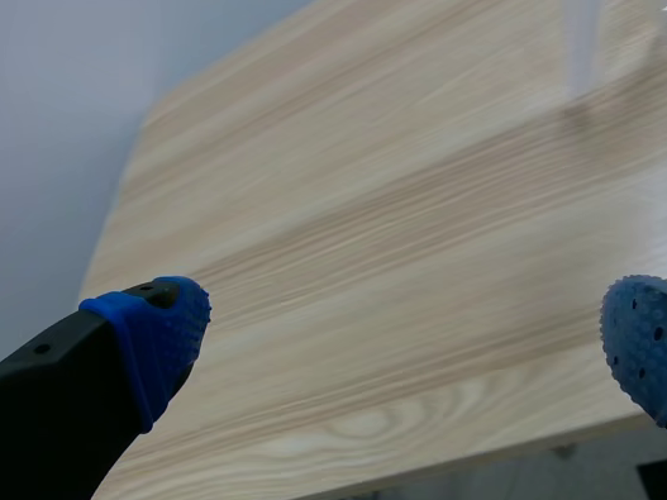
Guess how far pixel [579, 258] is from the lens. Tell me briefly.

About 0.247 meters from the camera.

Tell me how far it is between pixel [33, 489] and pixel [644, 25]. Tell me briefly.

Around 0.390 meters, point to point.

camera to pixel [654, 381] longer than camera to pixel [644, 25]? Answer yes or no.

No.

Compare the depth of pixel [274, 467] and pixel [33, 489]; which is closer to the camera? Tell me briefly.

Pixel [33, 489], it seems.

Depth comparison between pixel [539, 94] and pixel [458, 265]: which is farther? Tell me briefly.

Pixel [539, 94] is further.

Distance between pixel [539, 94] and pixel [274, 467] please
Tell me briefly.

Estimated: 0.290 meters.

